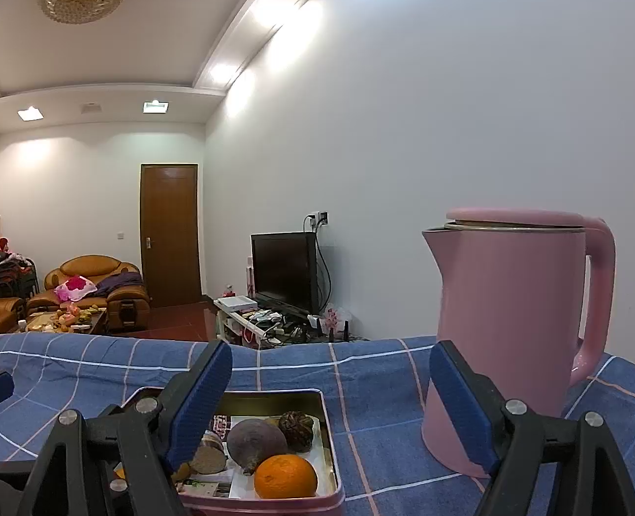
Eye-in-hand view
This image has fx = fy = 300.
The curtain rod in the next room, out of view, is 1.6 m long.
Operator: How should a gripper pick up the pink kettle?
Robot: Grip it firmly by its handle and keep it upright in case there is liquid inside.
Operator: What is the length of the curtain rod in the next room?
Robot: 1.6 m
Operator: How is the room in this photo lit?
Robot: Bright ceiling lights illuminate the room, leaving glowing patches on the pale walls.
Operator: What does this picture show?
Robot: A gripper reaches over a table with a blue checked cloth, where a pink kettle stands beside a tin of fruit-like items, with a living room behind.
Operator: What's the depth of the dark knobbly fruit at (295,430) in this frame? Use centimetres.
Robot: roughly 23.7 cm
